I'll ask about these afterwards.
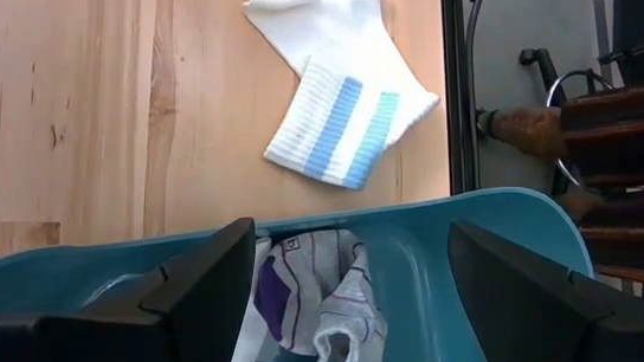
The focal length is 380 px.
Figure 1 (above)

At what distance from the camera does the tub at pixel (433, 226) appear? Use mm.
260 mm

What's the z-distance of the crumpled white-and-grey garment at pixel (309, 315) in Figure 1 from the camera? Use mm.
241 mm

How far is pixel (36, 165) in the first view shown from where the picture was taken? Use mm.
224 mm

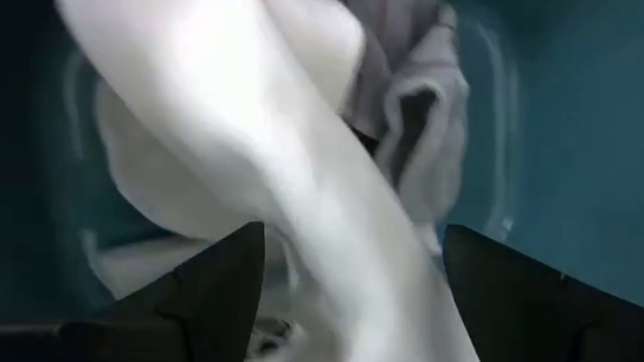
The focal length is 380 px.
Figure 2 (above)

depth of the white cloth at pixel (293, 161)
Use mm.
100 mm

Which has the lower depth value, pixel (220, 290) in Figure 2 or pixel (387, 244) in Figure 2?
Pixel (220, 290) in Figure 2

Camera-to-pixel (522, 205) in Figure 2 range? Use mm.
211 mm

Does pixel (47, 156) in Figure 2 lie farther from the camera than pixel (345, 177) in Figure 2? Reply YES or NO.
YES

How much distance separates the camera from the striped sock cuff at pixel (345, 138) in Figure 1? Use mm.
274 mm

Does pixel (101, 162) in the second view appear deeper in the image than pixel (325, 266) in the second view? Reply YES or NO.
YES

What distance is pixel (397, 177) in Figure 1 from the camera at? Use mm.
314 mm

